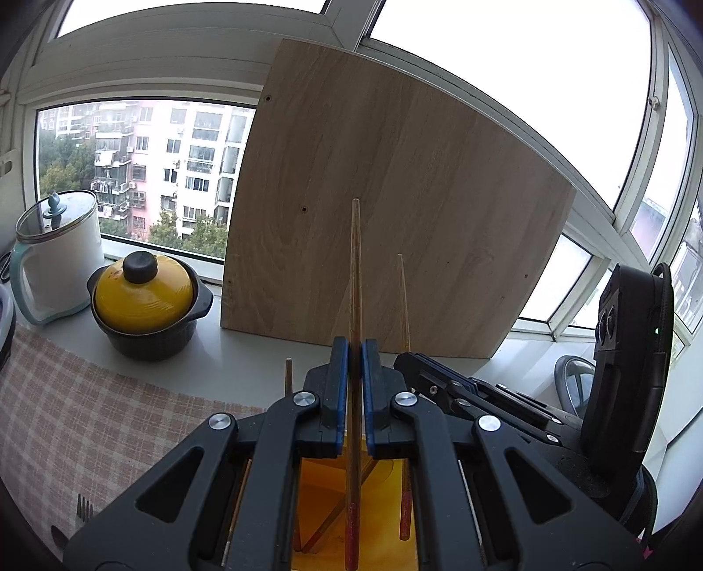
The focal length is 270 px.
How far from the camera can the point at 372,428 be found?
0.071 meters

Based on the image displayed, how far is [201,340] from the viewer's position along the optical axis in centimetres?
34.8

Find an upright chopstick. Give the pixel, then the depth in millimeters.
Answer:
[355,272], 145 millimeters

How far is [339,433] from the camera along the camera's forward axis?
69 millimetres

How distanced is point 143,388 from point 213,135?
0.383 meters

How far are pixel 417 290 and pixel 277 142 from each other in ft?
0.943

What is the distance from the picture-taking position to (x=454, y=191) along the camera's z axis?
341 mm

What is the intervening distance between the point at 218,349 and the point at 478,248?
422 millimetres

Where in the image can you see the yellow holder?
(378,518)

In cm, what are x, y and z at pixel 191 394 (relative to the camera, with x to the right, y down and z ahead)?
(-20.3, 14.7, 27.3)

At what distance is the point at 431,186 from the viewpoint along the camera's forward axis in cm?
33.4

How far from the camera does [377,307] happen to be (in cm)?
41.0

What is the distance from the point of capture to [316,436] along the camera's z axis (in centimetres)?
6.7

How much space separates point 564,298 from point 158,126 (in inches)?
45.06

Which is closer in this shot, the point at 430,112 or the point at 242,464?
the point at 242,464

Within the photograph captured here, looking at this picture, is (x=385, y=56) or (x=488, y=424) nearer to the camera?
(x=488, y=424)

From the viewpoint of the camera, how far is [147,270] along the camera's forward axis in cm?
25.8

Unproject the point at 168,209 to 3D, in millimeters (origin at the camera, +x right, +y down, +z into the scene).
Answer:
(-336, -124, 402)
